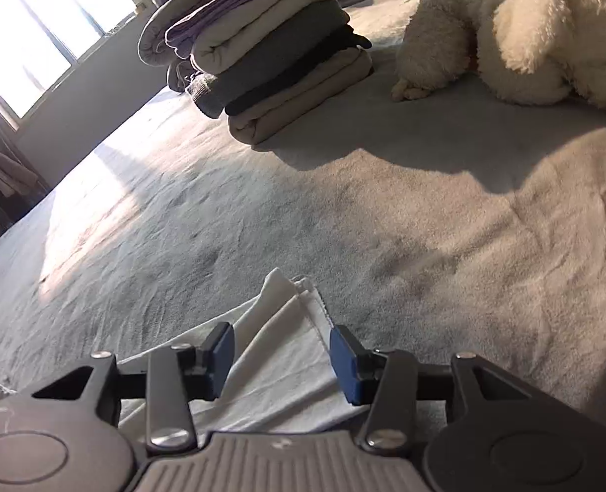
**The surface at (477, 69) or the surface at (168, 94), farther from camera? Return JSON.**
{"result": "surface at (168, 94)"}

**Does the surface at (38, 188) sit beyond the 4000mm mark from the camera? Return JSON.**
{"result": false}

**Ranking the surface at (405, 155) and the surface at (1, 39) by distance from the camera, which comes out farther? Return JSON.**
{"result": "surface at (1, 39)"}

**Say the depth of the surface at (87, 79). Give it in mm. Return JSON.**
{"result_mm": 2129}

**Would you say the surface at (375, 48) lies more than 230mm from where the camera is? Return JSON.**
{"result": true}

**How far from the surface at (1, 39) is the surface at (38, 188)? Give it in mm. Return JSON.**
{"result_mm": 1281}

